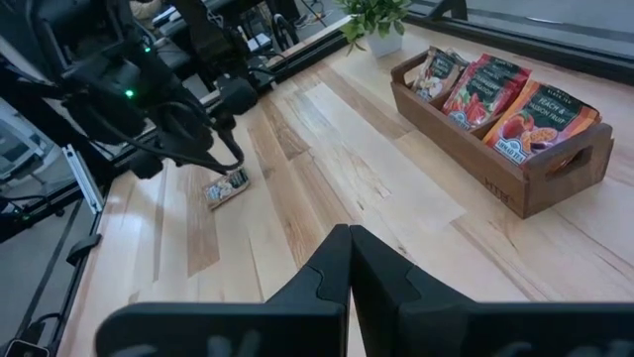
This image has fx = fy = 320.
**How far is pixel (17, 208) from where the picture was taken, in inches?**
around 27.7 in

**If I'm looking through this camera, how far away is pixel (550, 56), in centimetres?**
around 40.9 cm

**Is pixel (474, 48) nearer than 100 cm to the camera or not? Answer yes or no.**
yes

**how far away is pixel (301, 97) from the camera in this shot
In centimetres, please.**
around 62.3 cm

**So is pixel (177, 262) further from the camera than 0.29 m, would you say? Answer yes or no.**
yes

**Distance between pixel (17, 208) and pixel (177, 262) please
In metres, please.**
around 0.558 m

